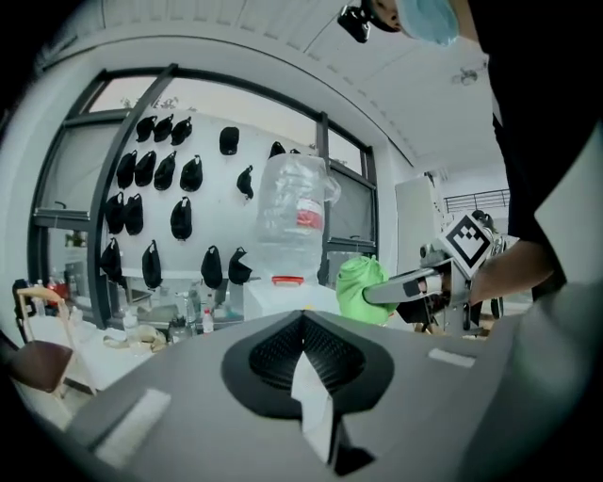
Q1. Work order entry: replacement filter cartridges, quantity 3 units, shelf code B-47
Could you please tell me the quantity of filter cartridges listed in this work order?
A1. The quantity listed is 3 units.

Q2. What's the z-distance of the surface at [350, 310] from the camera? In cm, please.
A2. ~18.1cm.

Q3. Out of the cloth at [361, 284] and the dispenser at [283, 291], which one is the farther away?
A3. The dispenser.

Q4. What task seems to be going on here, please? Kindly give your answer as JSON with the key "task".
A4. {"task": "using a hand-held gripper to handle a green cloth-like item"}

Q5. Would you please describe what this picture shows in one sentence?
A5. A fisheye view of a bright room shows many black bags hanging on a white wall, a large clear water bottle upside down on a white base, and a gripper device with a square marker beside a bright green cloth-like item.

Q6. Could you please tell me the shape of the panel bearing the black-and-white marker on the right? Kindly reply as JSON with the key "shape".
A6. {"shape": "square"}

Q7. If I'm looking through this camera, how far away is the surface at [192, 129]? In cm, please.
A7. ~74.1cm.

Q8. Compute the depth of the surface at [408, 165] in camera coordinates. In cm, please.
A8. ~204.4cm.

